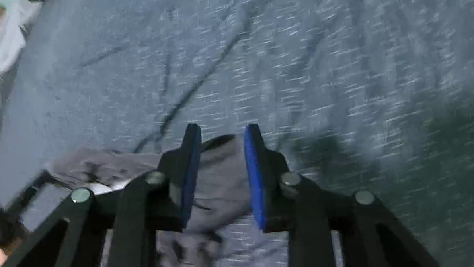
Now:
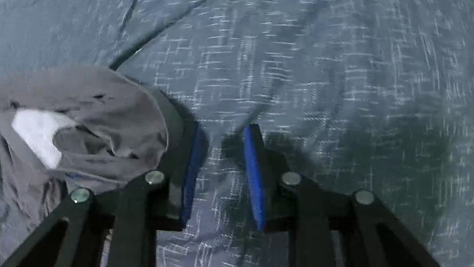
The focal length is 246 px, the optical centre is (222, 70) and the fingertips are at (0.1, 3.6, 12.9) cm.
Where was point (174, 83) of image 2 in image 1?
[216, 130]
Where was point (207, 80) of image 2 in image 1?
[240, 123]
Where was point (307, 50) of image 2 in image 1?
[313, 81]
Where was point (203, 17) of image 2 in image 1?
[227, 72]
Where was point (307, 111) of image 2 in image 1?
[321, 131]
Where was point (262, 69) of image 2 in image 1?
[281, 105]
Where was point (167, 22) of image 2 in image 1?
[198, 81]
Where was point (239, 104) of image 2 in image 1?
[268, 137]
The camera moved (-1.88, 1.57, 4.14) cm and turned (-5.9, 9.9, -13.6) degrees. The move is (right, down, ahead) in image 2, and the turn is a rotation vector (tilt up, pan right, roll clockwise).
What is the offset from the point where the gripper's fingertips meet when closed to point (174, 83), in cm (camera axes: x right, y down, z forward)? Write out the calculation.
Match in image 1: (216, 130)
Lens distortion: too large to triangulate
Depth ≈ 17.8 cm
Right of the camera = (x - centre x) × depth / focal length = (174 - 222) × 17.8 / 246 = -3.5 cm
Down from the camera = (y - centre y) × depth / focal length = (83 - 70) × 17.8 / 246 = 0.9 cm
Offset = (right, down, depth) - fingertips = (-3.5, 0.9, 17.8) - (0.1, 3.6, 12.9) = (-3.6, -2.7, 4.9) cm
Is that point where the fingertips would close? no
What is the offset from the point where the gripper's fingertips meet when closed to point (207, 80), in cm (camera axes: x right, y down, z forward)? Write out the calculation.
Match in image 1: (240, 123)
Lens distortion: small
With the camera's turn undone = (240, 123) rotated by (5.9, -9.9, 13.6) degrees = (188, 95)
Parallax in x = 188 - 207 = -19 px
Pixels from centre = 188 - 222 = -34 px
Depth = (focal length × move right - pixels from centre × move ahead) / parallax = (246 × (-1.88) - (-34) × 4.14) / (-19) = (-462.48 - (-140.76)) / (-19) = -321.72 / (-19) = 16.9 cm
Right of the camera = (x - centre x) × depth / focal length = (207 - 222) × 16.9 / 246 = -1.0 cm
Down from the camera = (y - centre y) × depth / focal length = (80 - 70) × 16.9 / 246 = 0.7 cm
Offset = (right, down, depth) - fingertips = (-1.0, 0.7, 16.9) - (0.1, 3.6, 12.9) = (-1.1, -2.9, 4.0) cm
Is that point where the fingertips would close? no
